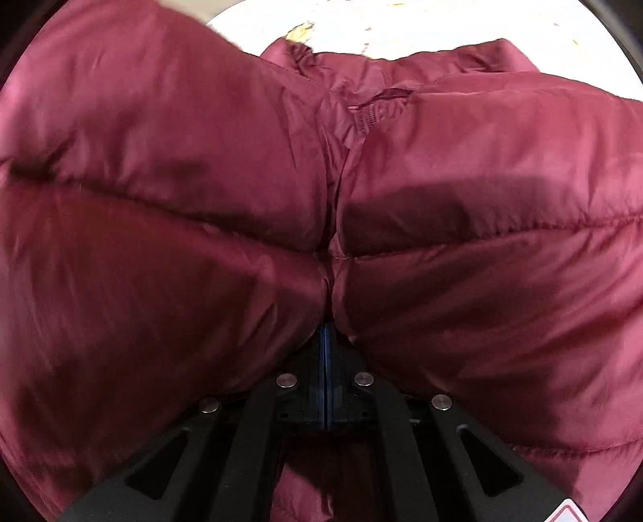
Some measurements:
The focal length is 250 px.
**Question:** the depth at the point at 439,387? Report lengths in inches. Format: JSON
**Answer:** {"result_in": 3.1}

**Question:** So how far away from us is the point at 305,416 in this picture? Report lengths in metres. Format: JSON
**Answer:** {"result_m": 0.065}

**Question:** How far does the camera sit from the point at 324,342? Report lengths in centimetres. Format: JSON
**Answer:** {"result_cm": 10.0}

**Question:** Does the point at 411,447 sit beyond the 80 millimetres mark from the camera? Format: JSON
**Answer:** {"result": false}

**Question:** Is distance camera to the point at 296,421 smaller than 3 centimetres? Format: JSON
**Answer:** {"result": false}

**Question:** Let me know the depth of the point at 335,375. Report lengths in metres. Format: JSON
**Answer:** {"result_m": 0.082}

